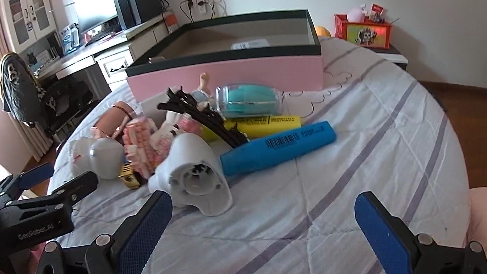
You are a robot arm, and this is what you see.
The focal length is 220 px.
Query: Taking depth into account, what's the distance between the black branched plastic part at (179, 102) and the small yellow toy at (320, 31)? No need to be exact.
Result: ~110 cm
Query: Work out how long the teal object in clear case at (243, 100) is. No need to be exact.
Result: ~7 cm
